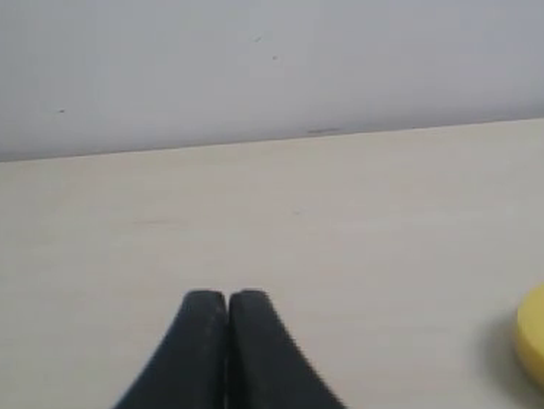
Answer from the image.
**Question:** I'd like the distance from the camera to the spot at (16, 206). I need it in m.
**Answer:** About 0.618 m.

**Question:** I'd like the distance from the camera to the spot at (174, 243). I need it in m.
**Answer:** About 0.562 m.

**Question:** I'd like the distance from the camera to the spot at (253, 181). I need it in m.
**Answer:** About 0.647 m.

